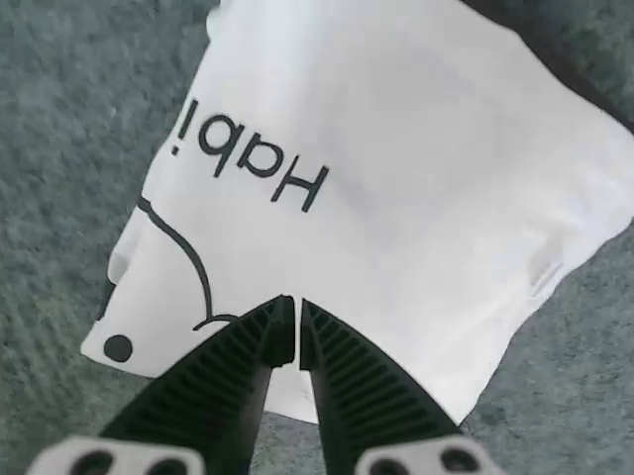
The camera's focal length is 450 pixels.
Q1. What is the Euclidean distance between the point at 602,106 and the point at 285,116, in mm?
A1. 122 mm

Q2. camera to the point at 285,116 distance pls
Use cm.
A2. 14 cm

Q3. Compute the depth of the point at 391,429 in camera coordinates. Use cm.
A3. 8 cm

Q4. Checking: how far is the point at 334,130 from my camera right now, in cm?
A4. 15 cm

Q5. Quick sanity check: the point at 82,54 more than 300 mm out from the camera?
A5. No

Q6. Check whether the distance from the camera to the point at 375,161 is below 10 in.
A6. Yes

